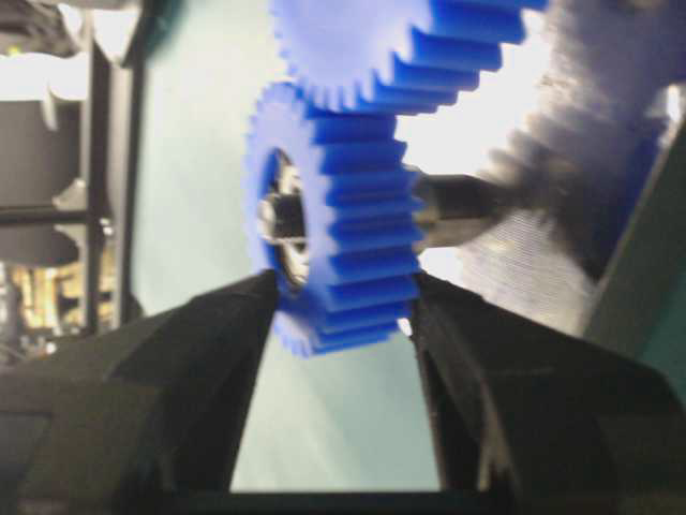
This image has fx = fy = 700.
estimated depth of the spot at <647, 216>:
14.1cm.
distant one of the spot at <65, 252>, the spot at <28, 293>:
The spot at <28, 293>.
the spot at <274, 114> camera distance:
16.6cm.
